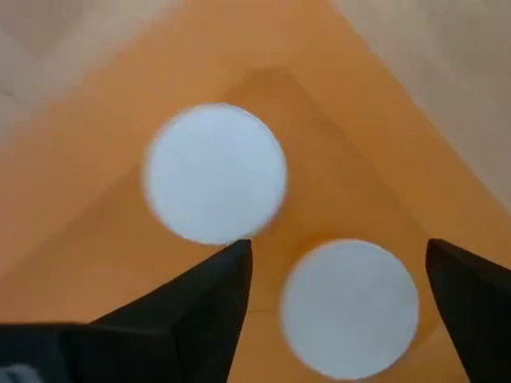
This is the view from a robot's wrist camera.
> How far away is the round white cap at (x=214, y=177) from the hand's fingertips? Answer in millimetres.
45 mm
